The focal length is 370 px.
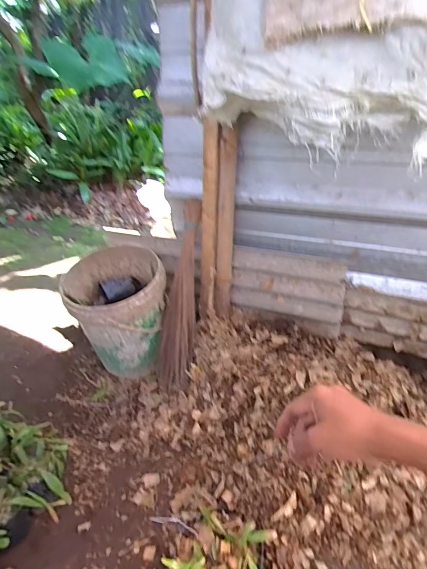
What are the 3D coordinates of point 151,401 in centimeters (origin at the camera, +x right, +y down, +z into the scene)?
(-18.9, 35.7, 110.4)

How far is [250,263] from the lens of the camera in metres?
1.146

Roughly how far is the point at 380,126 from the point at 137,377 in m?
0.943

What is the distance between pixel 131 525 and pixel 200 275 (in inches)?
27.10

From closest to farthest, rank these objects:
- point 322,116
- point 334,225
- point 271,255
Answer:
point 322,116, point 334,225, point 271,255

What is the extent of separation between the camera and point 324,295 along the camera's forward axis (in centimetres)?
110.6

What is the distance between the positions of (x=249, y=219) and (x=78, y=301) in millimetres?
568

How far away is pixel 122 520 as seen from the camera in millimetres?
811

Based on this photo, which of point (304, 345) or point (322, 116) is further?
point (304, 345)

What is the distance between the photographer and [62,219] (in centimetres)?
235.7

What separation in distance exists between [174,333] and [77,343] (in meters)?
0.495

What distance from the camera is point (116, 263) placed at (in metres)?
1.210

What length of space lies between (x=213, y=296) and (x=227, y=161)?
42.2cm

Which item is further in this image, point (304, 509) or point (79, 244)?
point (79, 244)

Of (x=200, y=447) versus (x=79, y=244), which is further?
(x=79, y=244)

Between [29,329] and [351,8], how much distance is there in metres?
1.574

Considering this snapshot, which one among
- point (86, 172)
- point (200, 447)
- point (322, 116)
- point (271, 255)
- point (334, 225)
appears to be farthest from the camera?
point (86, 172)

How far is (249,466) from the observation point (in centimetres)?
80.4

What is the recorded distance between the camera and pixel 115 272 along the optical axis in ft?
4.000

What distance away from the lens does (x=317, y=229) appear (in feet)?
3.469

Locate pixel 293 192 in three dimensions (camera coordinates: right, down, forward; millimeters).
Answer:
(219, -254, 1013)

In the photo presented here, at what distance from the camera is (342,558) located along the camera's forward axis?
717mm

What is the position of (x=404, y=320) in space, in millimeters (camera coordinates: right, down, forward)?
(561, 107, 1065)
